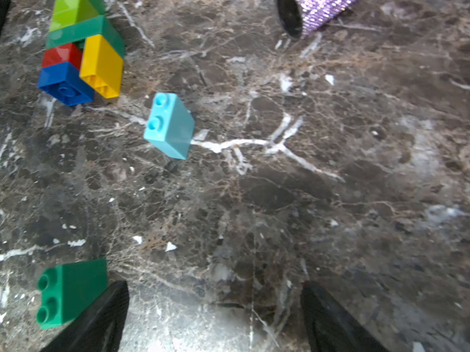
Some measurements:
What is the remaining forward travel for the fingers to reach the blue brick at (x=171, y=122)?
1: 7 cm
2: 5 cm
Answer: 1
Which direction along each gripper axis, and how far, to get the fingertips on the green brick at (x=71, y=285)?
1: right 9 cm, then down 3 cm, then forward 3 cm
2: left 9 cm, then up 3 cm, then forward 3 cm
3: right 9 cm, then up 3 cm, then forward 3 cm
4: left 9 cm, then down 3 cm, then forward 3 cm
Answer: 4
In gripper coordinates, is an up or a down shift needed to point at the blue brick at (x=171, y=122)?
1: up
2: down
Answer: 1
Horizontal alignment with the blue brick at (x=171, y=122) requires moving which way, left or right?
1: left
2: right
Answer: 1
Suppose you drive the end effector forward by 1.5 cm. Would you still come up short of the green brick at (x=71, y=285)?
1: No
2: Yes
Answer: 2
